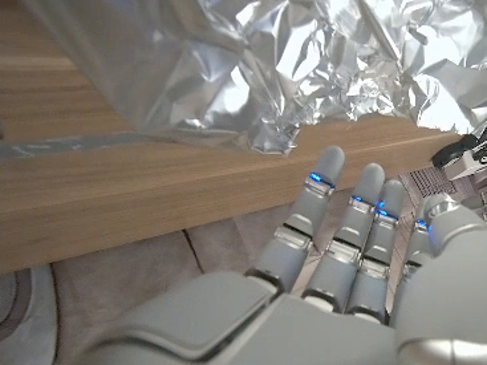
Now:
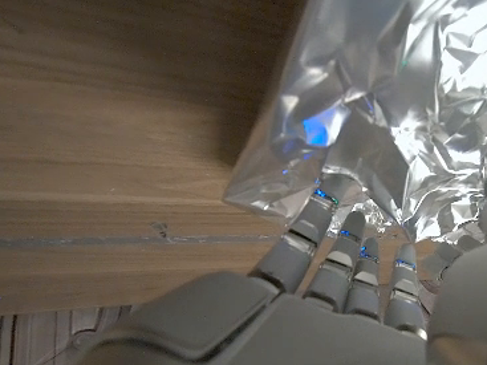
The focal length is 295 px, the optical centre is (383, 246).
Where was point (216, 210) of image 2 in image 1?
[70, 81]
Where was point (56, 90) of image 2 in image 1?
out of view
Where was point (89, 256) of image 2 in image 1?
out of view
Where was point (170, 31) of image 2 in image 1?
out of view
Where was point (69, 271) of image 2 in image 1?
out of view
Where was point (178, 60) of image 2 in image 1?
out of view
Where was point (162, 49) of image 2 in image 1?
out of view
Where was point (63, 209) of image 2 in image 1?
out of view
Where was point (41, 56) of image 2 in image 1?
out of view
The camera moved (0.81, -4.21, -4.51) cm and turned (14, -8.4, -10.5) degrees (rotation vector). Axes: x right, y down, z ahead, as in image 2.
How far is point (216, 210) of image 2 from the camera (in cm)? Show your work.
Same point in image 1: (70, 81)
Lens distortion: small, but non-square pixels can throw off triangulation
Estimated depth ≈ 26.4 cm
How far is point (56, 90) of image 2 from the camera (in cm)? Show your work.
Same point in image 1: out of view, so can't triangulate
Estimated depth ≈ 14.1 cm
